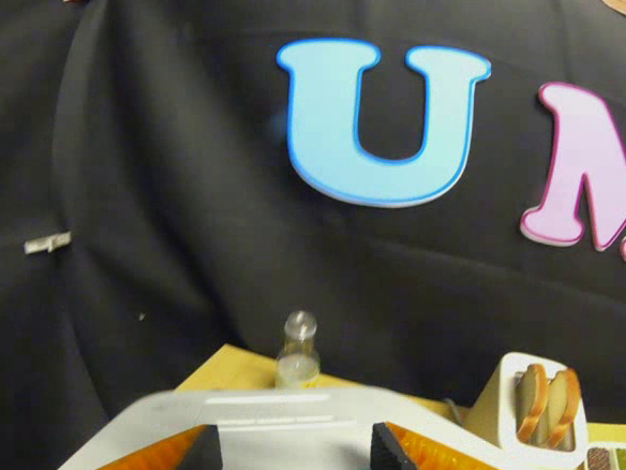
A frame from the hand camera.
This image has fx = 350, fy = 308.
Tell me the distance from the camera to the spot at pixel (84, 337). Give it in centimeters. about 68.8 centimeters
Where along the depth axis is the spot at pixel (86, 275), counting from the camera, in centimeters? about 66.8 centimeters
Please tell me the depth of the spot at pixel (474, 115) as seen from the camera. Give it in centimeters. about 44.4 centimeters
